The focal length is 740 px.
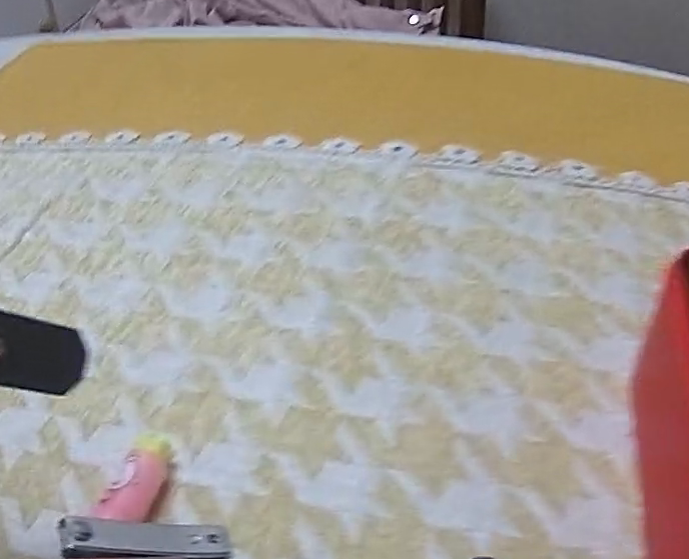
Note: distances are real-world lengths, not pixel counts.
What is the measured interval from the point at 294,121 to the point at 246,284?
161 millimetres

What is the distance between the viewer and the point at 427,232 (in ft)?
1.235

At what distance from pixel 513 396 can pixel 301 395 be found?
8.5 cm

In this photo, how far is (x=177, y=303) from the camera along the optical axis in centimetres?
33.9

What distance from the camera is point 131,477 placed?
24.3 cm

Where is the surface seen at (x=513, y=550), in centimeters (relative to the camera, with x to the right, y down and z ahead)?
(6.0, 9.0, 23.9)

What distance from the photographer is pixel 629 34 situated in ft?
3.869

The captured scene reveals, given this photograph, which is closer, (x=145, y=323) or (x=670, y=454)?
(x=670, y=454)

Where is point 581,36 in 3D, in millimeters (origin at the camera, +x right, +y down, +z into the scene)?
(415, -425, 1201)

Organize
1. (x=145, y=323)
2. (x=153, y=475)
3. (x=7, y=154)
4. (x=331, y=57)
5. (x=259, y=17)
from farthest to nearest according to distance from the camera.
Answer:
1. (x=259, y=17)
2. (x=331, y=57)
3. (x=7, y=154)
4. (x=145, y=323)
5. (x=153, y=475)

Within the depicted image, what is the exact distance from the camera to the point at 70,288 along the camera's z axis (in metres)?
0.350

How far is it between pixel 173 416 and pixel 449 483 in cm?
11.0

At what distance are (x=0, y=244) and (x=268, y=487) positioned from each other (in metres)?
0.226

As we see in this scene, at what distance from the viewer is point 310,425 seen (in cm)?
28.1

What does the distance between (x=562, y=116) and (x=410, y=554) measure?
1.094 ft

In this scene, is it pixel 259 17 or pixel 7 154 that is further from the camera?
pixel 259 17

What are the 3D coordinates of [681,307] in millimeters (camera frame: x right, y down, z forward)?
(117, 6, 239)

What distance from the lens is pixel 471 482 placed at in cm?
26.0

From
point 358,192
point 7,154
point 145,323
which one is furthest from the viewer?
point 7,154

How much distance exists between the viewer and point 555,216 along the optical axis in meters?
0.388

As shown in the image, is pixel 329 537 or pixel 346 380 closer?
pixel 329 537

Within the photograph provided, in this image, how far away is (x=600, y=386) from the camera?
0.972 feet

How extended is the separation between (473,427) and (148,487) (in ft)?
0.406
